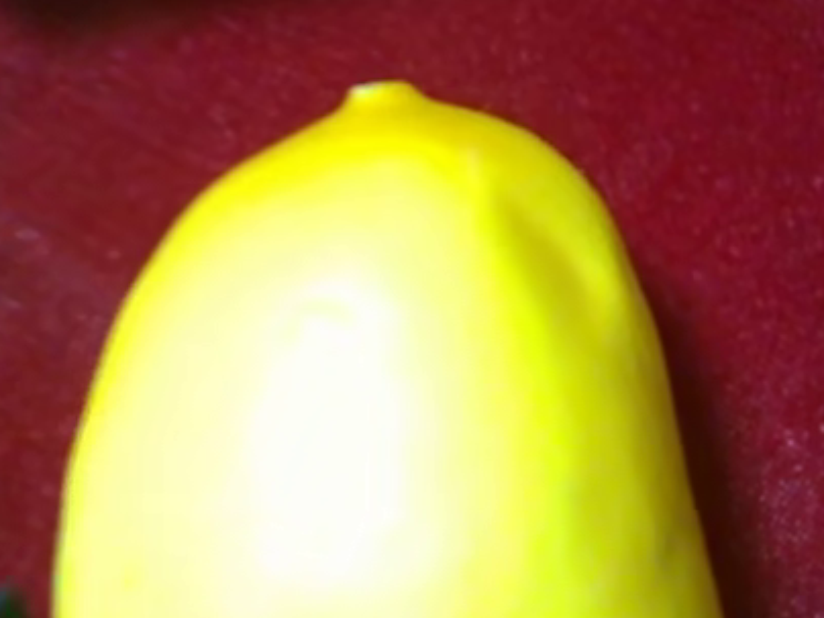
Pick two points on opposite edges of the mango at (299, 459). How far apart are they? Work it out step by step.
Actual span ≈ 5.4 cm
Edge pixels: (70, 459), (682, 459)
Span in pixels = 682 - 70 = 612 px
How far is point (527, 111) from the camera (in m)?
0.15
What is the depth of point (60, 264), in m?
0.15
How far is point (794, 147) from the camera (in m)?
0.15
